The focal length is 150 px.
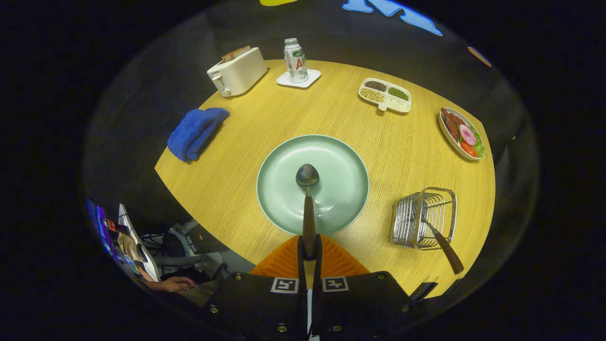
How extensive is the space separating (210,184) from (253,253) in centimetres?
21.2

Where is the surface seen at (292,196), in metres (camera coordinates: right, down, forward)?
(-0.027, 0.043, 0.287)

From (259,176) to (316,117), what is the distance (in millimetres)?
219

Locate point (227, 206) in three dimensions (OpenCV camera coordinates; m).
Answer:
(-0.172, 0.073, 0.300)

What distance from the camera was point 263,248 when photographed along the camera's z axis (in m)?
0.257

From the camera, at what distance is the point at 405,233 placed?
0.608 feet

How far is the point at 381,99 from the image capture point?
34.4 cm

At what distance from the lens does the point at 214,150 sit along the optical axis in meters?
0.366

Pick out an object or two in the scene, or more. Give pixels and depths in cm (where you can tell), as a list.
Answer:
- glowing screen [102, 227]
- light wooden table [265, 123]: 37.4 cm

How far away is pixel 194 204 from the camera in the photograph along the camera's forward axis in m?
0.312

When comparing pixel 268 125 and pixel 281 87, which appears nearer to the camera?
pixel 268 125

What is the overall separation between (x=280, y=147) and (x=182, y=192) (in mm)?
322

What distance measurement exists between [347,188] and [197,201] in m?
0.353

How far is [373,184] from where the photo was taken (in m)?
0.280

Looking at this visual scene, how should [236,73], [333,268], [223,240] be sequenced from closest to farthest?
[333,268]
[223,240]
[236,73]

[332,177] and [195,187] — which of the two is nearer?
[332,177]

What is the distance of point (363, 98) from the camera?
1.159 feet

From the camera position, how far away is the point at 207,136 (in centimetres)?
35.2
